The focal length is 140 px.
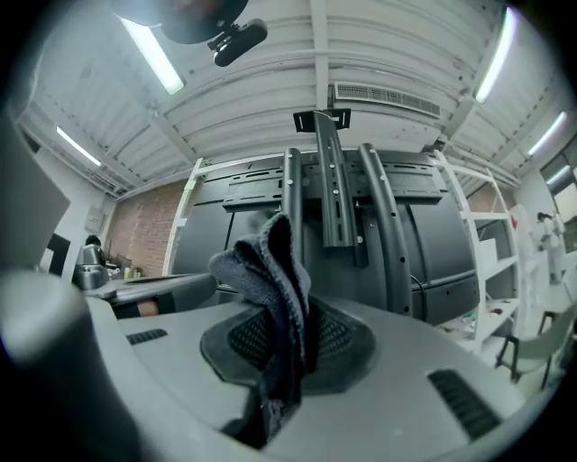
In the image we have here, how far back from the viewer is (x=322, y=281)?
0.995ft

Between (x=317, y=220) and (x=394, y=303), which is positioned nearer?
(x=394, y=303)

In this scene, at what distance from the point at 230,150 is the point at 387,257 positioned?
7.928 feet

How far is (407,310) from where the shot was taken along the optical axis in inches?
6.97

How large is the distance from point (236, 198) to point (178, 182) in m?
2.609

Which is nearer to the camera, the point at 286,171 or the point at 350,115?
the point at 286,171

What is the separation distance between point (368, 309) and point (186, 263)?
1.930ft

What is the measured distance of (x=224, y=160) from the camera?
6.184 ft

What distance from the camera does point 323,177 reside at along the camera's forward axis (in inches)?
13.78

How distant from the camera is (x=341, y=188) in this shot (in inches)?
12.89

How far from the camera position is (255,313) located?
0.233 feet

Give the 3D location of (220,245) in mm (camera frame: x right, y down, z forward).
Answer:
(-243, 57, 432)

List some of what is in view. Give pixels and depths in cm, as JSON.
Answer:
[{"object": "tv stand", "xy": [330, 180], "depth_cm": 34.2}, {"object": "cloth", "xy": [270, 262], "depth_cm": 7.0}]

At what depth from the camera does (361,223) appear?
0.334 m

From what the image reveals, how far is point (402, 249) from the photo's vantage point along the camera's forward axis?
0.701 feet

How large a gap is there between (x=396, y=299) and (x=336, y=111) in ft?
2.288

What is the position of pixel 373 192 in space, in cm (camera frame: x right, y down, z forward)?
(18.8, -8.4, 27.9)

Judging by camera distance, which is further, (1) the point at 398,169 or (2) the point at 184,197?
(2) the point at 184,197
